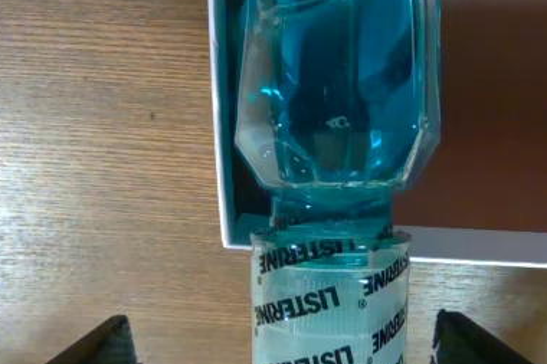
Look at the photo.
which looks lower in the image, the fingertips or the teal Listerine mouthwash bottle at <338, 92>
the fingertips

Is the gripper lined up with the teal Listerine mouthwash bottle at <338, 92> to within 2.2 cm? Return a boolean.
false

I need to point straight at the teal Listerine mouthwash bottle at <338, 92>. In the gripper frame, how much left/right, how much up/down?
right: 0.9 cm and up: 5.0 cm

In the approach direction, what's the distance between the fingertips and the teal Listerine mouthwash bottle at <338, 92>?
about 0.6 cm

